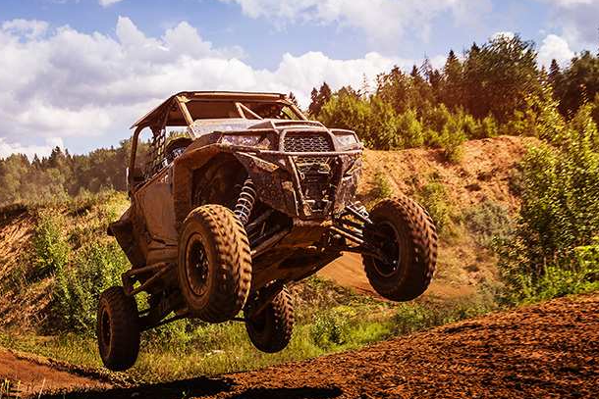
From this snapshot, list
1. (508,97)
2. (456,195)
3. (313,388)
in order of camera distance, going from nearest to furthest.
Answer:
(313,388) < (456,195) < (508,97)

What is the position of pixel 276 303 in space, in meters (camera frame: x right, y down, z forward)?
(-0.34, 1.55, 9.04)

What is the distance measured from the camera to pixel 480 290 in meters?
18.4

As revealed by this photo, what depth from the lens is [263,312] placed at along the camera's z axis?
9.34 m

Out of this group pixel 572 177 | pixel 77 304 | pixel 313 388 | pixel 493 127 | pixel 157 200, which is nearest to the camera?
pixel 313 388

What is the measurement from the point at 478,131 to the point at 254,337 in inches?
1278

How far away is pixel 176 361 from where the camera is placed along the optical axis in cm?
1264

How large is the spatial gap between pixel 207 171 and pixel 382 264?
224cm

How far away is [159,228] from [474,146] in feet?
97.8

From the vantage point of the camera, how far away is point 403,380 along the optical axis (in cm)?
562

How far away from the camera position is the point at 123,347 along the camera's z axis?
8214 millimetres

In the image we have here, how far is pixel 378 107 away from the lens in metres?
35.5

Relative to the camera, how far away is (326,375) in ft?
22.1

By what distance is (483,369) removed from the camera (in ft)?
17.3

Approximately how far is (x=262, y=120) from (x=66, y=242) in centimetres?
1904

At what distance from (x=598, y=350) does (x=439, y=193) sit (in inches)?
1003

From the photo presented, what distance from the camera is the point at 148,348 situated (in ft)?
47.5

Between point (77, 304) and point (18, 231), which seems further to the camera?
point (18, 231)

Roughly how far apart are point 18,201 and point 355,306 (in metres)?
18.1

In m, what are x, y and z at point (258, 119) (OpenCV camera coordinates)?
(-0.50, -0.99, 7.48)

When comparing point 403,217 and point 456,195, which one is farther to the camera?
point 456,195

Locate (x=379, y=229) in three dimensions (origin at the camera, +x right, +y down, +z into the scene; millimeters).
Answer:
(903, 344, 6904)

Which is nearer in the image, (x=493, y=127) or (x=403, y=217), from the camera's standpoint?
(x=403, y=217)
